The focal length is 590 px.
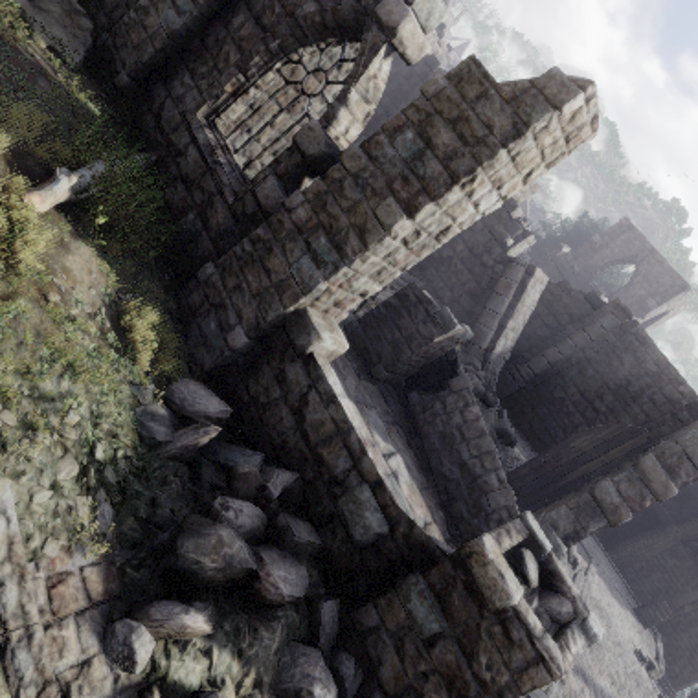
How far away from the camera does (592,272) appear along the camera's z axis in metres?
40.2

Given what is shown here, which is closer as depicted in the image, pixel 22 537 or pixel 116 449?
pixel 22 537

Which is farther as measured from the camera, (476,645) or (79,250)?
(79,250)

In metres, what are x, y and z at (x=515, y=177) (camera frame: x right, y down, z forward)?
(2.09, -2.21, 7.43)

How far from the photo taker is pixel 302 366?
7.81 meters

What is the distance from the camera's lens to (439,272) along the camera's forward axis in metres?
22.1

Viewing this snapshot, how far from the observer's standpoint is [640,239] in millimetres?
39235

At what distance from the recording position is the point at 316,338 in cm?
768

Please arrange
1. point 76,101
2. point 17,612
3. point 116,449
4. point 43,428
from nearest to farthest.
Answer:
point 17,612, point 43,428, point 116,449, point 76,101

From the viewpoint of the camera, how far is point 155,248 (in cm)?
804

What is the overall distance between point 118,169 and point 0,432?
13.0 feet

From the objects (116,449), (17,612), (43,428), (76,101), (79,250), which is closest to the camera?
(17,612)

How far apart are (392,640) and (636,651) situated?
18.9m

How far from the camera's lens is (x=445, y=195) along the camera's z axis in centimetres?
698

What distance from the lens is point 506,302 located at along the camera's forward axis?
20657mm

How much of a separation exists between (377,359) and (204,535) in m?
7.12

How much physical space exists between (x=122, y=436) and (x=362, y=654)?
3.48 metres

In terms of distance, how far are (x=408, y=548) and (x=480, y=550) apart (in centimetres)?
93

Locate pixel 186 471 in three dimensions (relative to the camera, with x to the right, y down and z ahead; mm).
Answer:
(-1794, 1292, 6503)

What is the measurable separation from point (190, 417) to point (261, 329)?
4.93ft

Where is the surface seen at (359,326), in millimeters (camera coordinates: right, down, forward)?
(175, -559, 12667)

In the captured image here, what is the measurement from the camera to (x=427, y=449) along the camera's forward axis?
1234cm

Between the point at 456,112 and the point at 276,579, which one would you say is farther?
the point at 456,112
